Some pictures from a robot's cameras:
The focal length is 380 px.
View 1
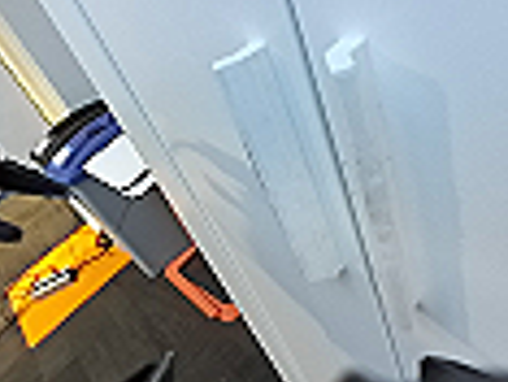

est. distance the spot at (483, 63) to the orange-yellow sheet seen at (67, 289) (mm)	2095
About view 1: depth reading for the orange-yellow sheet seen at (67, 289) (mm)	1886
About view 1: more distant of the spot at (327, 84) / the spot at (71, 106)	spot at (71, 106)
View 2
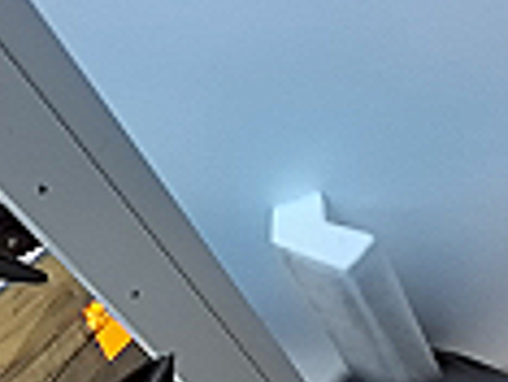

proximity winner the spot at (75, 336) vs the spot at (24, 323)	spot at (75, 336)
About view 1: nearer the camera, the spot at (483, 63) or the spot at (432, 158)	spot at (483, 63)
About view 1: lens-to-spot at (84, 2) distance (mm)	392
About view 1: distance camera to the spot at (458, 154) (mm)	193
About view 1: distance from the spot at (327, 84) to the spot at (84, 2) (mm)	312
